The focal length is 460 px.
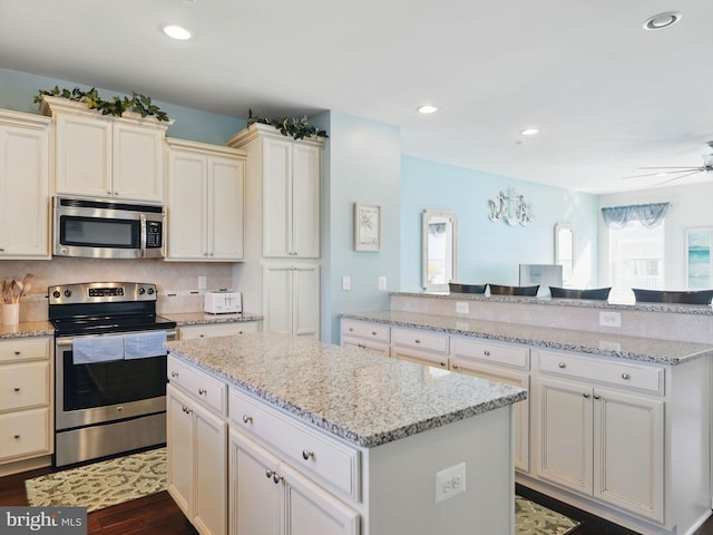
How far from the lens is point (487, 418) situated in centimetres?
139

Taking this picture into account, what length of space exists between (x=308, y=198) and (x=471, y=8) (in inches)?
79.7

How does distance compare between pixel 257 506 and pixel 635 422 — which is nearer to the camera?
pixel 257 506

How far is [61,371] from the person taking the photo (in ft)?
9.53

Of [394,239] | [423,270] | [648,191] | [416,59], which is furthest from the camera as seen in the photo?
[648,191]

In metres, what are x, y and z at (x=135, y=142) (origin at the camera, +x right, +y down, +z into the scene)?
(-1.61, -0.91, 3.35)

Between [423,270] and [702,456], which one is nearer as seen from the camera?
[702,456]

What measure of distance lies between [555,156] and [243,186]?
377 centimetres

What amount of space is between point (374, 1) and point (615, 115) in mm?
2758

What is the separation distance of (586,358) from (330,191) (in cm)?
239

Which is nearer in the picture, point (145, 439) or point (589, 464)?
point (589, 464)

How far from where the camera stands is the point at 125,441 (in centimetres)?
313

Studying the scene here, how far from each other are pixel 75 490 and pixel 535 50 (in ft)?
12.3

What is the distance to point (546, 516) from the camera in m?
2.40

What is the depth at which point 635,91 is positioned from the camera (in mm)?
3463

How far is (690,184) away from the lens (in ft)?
23.7

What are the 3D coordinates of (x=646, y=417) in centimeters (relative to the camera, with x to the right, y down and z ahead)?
(136, 70, 215)

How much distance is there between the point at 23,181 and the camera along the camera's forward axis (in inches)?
118

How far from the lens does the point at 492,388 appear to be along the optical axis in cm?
150

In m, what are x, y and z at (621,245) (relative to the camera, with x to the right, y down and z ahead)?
(4.67, -0.38, 8.13)

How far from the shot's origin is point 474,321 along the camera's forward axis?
341cm

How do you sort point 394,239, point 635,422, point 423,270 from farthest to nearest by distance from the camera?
point 423,270, point 394,239, point 635,422

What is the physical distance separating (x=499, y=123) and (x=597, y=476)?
3.07 meters
